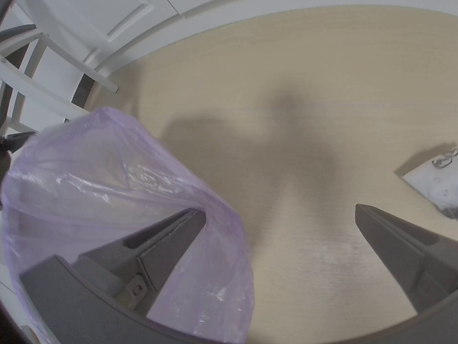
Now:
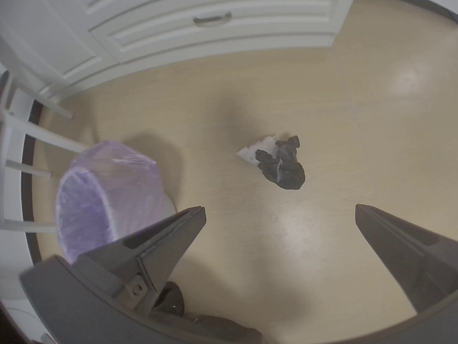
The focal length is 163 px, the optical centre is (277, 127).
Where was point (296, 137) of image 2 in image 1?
out of view
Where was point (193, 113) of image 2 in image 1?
[300, 85]
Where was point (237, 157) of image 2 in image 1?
[395, 181]
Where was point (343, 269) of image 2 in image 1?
out of view
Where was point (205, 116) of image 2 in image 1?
[324, 91]
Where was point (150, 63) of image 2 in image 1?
[223, 15]
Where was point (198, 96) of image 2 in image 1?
[307, 58]
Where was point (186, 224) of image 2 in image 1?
on the gripper
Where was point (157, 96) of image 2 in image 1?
[232, 59]
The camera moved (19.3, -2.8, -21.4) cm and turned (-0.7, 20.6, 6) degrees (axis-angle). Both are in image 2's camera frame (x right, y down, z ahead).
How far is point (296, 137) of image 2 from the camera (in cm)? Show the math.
Same point in image 1: out of view, so can't triangulate
Depth ≈ 38.1 cm
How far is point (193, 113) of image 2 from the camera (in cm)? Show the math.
Same point in image 1: (300, 85)
Lens distortion: too large to triangulate
Depth ≈ 47.0 cm
